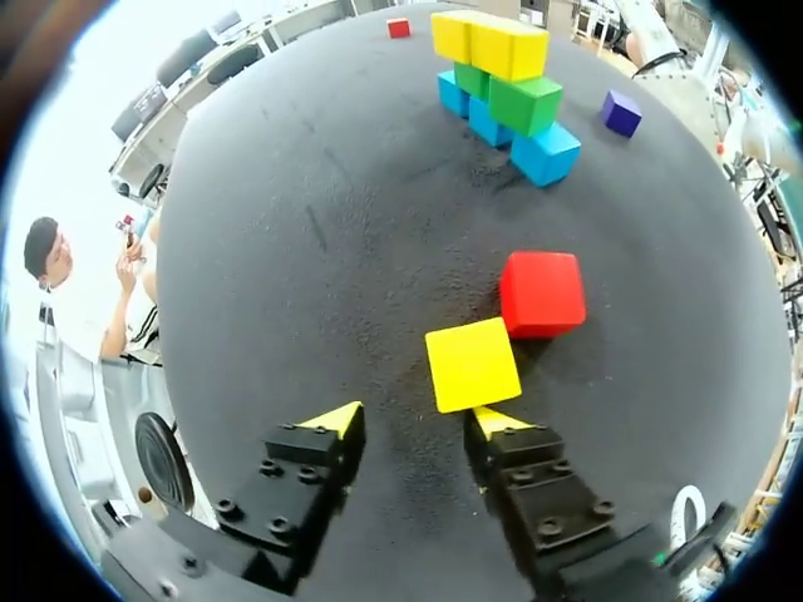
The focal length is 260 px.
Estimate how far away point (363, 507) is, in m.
0.109
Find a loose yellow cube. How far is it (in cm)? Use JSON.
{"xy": [473, 364], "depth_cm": 9.5}
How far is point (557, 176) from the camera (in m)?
0.134
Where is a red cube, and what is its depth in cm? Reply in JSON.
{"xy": [542, 295], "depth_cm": 9.7}
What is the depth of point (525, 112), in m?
0.099
